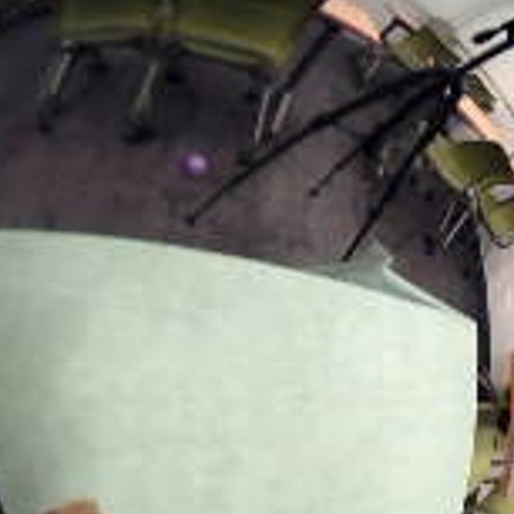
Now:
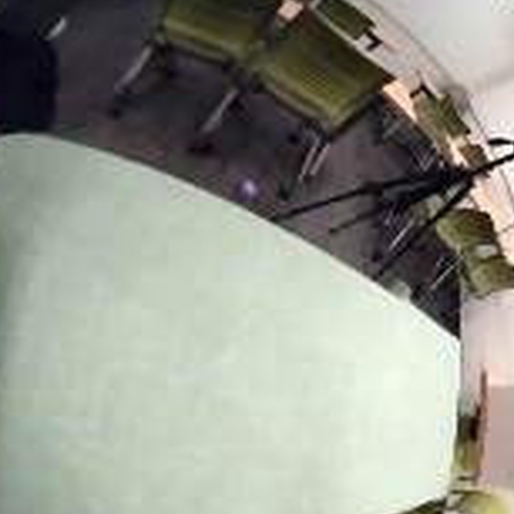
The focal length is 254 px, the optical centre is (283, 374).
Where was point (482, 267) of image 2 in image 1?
[500, 211]
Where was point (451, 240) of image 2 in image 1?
[458, 181]
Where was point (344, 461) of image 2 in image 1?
out of view
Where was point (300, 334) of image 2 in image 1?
[120, 403]
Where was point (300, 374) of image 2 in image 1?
[135, 468]
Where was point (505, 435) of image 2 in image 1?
out of view
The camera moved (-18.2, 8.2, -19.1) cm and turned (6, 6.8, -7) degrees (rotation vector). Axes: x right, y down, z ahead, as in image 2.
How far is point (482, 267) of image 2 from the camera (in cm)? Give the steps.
Match in image 1: (500, 211)
Lens distortion: too large to triangulate
Depth ≈ 160.3 cm
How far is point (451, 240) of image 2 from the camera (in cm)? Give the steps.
Match in image 1: (458, 181)
Lens distortion: too large to triangulate
Depth ≈ 134.2 cm
